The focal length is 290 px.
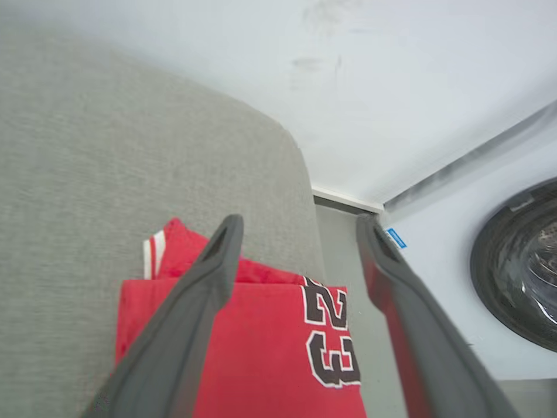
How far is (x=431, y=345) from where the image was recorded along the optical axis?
6.2 centimetres

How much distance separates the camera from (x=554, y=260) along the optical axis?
21.54 inches

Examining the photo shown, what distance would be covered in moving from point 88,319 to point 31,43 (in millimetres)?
249

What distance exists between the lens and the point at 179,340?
65mm

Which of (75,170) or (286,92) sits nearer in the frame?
(75,170)

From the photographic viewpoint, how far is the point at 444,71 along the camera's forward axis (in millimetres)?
476

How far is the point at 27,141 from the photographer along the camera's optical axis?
0.21 metres

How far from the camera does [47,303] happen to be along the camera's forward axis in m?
0.17

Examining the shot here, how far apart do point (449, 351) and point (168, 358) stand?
6.0cm

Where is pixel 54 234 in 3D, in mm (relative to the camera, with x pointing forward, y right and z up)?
(191, -145, -16)

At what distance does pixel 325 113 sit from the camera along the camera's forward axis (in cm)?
55.0

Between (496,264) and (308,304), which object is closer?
(308,304)

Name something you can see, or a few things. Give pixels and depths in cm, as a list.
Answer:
- garment (250, 349): 19.9 cm
- grey fabric-topped table (39, 173): 20.3 cm
- white front-loading washing machine (438, 274): 73.0 cm

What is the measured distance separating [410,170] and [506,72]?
271 millimetres

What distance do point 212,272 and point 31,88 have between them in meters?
0.26

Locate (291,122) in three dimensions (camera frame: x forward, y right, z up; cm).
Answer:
(56.6, 2.6, 17.2)

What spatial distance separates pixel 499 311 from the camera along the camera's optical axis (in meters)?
0.67

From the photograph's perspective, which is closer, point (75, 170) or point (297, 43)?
point (75, 170)
